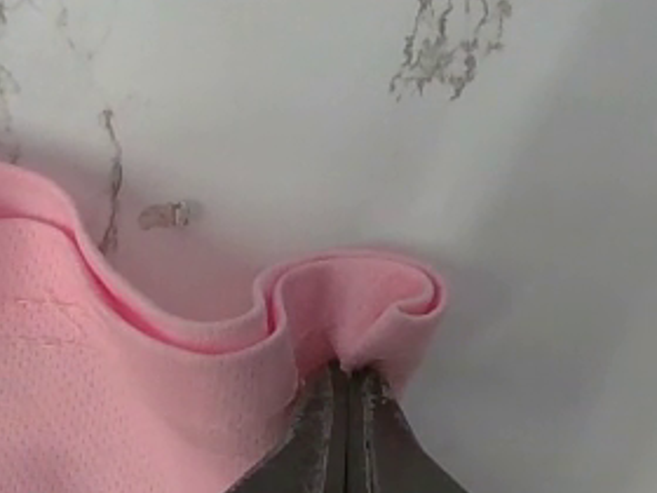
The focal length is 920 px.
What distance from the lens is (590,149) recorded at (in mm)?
147

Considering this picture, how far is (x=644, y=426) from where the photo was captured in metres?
0.15

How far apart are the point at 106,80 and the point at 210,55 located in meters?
0.02

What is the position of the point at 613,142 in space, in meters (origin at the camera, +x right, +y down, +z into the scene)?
(0.046, -0.017, 0.147)

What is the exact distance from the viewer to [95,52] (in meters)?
0.14

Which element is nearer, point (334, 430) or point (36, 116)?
point (334, 430)

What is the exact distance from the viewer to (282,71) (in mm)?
145

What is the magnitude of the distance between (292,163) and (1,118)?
0.151ft

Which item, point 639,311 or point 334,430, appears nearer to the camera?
point 334,430

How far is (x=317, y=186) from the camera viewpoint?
0.485 feet

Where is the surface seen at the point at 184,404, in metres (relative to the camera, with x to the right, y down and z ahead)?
(-0.023, 0.025, 0.146)

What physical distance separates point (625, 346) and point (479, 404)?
0.03 metres

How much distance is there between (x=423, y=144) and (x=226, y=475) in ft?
0.20

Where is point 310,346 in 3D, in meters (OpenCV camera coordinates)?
(-0.003, 0.016, 0.149)

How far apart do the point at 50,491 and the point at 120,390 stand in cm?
2.1

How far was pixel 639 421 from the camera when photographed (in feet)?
0.51

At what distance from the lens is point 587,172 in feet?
0.48

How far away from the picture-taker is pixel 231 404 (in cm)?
14.4

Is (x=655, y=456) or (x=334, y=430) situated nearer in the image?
(x=334, y=430)

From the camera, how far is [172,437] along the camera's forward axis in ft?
0.49
